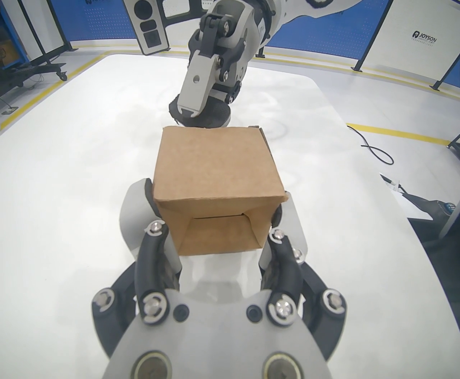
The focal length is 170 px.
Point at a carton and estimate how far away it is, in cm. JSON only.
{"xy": [215, 162], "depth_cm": 11.1}
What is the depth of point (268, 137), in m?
0.282
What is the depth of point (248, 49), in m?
0.172
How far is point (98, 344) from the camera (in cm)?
11.2
